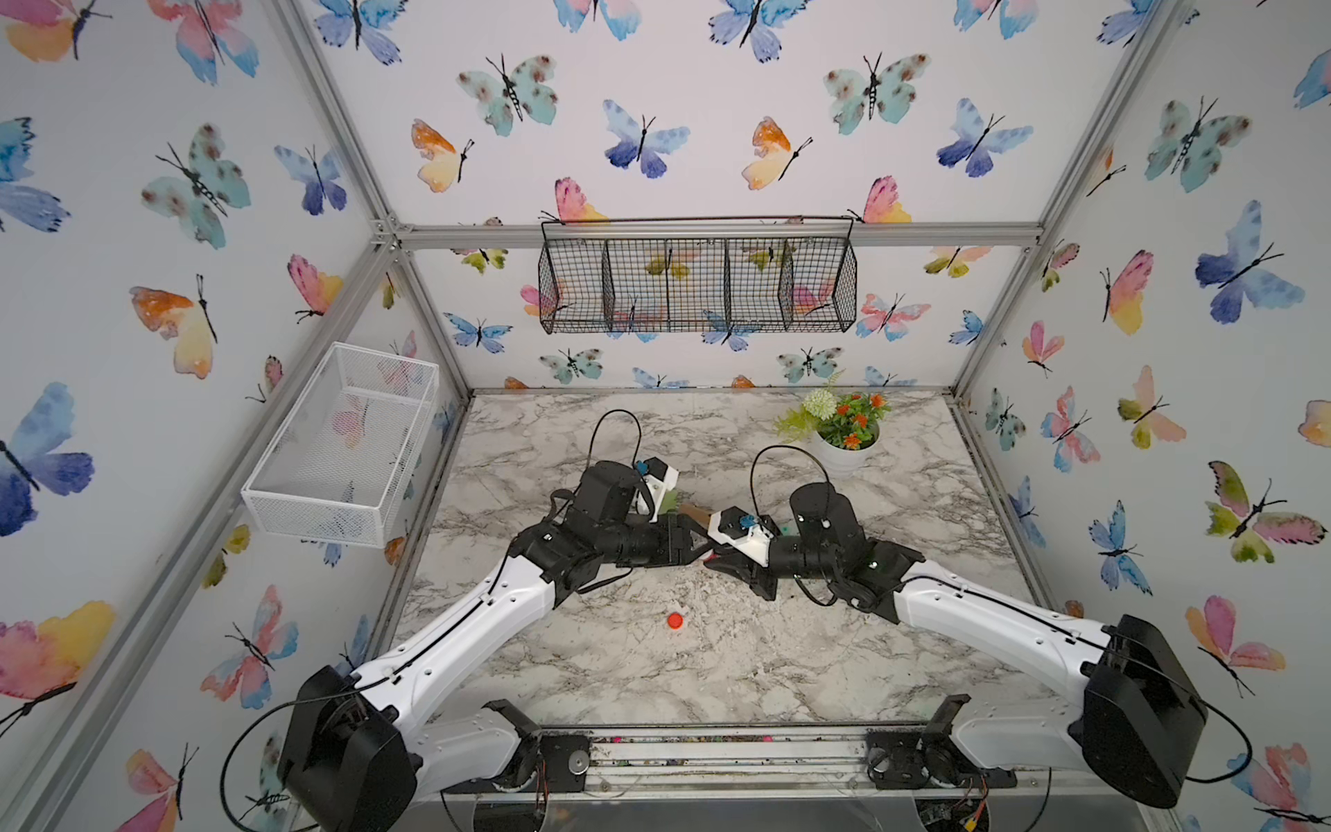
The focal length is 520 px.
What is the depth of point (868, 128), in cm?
83.5
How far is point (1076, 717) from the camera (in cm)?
49.8
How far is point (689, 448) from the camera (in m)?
1.136
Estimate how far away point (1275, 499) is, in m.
0.596
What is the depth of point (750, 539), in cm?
65.1
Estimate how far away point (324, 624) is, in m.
0.752
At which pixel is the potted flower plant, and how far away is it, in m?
(841, 428), 0.995 m
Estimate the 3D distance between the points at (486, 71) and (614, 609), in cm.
87.0
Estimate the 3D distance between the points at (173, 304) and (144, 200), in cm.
10.8
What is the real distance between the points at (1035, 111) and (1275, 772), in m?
0.929
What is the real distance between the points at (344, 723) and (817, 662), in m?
0.658
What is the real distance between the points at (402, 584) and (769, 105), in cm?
104.6
